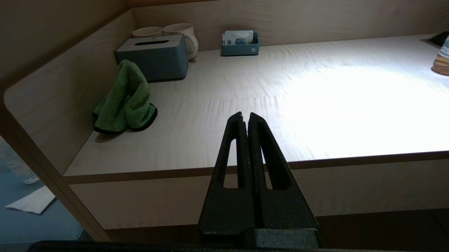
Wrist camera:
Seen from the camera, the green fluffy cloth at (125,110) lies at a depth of 436 mm.
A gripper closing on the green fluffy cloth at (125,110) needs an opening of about 96 mm.
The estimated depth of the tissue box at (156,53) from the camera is 550 mm.
